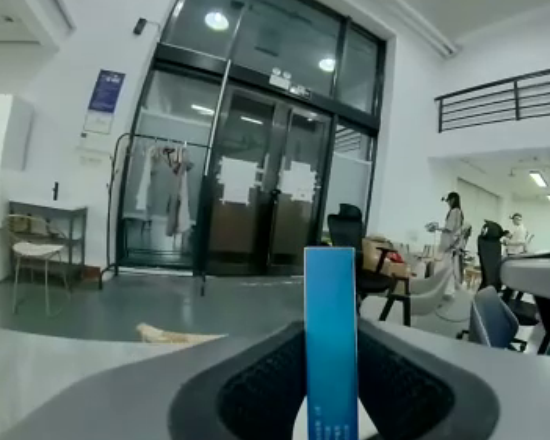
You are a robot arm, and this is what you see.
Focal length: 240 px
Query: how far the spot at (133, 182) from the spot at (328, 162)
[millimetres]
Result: 2519 mm
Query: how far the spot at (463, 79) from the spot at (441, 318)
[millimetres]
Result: 4369 mm
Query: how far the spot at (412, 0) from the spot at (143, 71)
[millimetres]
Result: 4659 mm
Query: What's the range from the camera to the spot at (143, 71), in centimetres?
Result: 226.1 cm
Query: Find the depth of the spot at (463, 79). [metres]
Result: 3.148 m
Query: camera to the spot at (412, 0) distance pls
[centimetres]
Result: 287.5 cm
